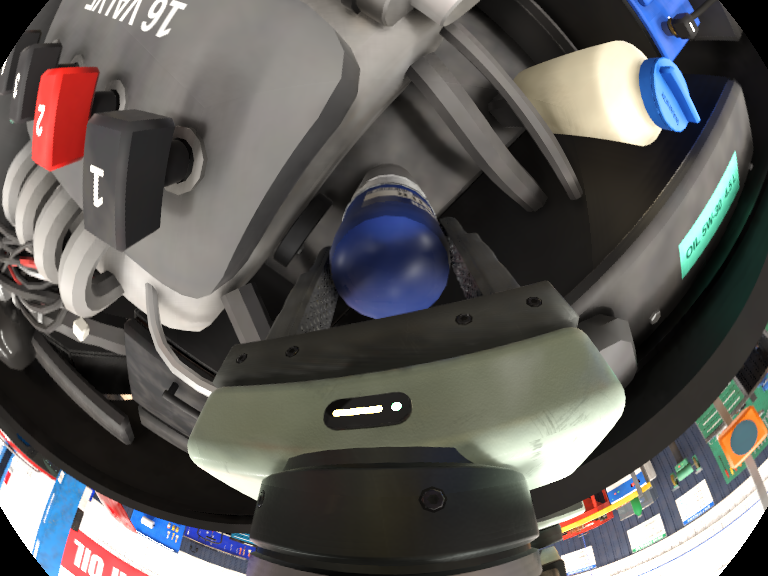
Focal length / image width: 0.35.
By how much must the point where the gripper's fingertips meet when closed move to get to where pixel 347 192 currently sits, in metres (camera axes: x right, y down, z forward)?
(-0.070, -0.145, 0.277)

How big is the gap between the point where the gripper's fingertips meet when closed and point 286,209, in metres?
0.128

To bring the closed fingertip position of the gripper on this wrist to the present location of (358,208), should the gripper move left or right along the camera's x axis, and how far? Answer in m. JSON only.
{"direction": "left", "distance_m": 0.019}

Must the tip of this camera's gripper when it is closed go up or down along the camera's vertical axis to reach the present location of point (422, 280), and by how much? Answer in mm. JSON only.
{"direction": "down", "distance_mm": 24}

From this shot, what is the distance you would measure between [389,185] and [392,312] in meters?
0.097

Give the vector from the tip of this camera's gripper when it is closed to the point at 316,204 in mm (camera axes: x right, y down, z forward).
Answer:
(-92, -80, 145)

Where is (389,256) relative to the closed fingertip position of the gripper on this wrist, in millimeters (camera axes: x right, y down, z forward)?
(-1, 12, -44)

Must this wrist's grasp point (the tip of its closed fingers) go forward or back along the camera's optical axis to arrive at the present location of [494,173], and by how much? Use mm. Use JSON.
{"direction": "forward", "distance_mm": 62}

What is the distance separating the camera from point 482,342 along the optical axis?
0.195 ft

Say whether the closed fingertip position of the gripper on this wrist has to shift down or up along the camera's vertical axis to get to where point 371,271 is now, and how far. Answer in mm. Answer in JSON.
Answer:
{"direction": "down", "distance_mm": 20}

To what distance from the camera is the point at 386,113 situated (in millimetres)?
384

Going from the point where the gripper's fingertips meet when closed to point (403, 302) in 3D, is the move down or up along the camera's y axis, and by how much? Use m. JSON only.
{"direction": "down", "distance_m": 0.037}

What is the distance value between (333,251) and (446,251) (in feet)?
0.207

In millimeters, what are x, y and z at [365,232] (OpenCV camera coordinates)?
(-10, -29, 135)

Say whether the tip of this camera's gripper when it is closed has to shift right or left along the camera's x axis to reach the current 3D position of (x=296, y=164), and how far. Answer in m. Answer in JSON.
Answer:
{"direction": "left", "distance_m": 0.049}

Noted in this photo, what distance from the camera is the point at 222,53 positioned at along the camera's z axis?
69 mm

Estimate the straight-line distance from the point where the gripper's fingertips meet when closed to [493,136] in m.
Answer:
0.162

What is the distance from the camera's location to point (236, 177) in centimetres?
10.5

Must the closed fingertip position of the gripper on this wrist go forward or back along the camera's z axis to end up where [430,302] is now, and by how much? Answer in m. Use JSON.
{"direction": "back", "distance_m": 0.025}

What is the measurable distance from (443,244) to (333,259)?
0.062m
